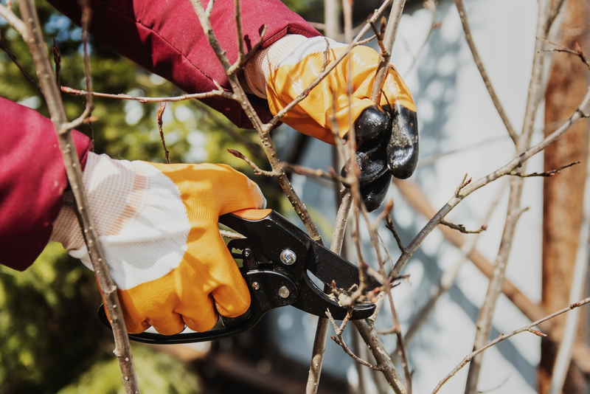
longest extent of the bare branch at [144, 98] = 11.8 cm.
the glove with orange coating at [165, 240] est. width = 12.3 cm.
width of the rubber-coated fingertip at [403, 142] in scene = 2.2 cm.
Distance (the pruning shears at [275, 276], the bare branch at [144, 98]) = 16.8 cm.
